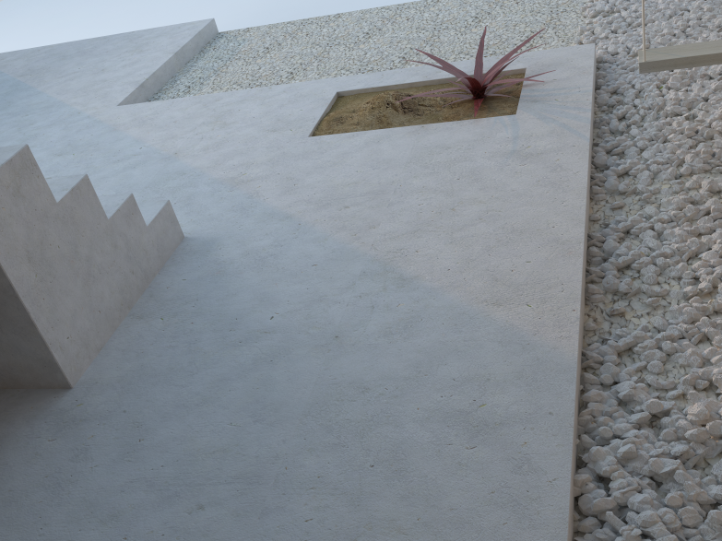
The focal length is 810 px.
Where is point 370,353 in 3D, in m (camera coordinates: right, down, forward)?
(0.03, 0.26, 2.51)

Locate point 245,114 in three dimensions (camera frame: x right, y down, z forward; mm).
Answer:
(-628, -847, 4503)

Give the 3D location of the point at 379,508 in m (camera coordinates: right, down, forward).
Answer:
(0.05, 0.59, 1.99)

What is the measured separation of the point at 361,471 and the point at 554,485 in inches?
19.6

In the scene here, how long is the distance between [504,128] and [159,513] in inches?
89.6

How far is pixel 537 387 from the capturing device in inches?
87.4

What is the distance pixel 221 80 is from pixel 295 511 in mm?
3967

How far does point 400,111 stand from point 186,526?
99.0 inches

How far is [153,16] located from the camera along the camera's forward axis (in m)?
10.3

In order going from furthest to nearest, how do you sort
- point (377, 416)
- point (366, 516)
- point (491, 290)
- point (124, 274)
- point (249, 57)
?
point (249, 57) → point (124, 274) → point (491, 290) → point (377, 416) → point (366, 516)

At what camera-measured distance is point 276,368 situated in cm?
256

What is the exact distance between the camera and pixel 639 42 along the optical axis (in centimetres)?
434

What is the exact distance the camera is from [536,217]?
2.95 m

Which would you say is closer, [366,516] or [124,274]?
[366,516]

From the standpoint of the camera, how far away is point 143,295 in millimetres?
3128

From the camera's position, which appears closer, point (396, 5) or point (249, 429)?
point (249, 429)

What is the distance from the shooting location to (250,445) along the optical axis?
7.51ft

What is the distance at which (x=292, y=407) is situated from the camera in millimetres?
2383

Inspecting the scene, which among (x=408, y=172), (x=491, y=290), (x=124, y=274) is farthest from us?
(x=408, y=172)

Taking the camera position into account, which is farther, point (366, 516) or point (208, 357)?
point (208, 357)

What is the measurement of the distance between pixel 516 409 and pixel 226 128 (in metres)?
2.75

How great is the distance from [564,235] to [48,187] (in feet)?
5.68

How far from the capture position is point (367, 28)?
570 cm
